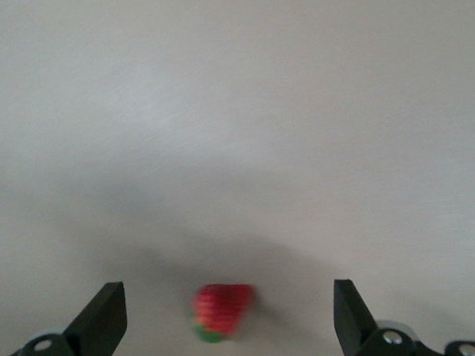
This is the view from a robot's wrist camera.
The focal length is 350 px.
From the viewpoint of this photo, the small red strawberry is 202 mm away.
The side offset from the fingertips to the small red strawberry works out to 8 mm left.
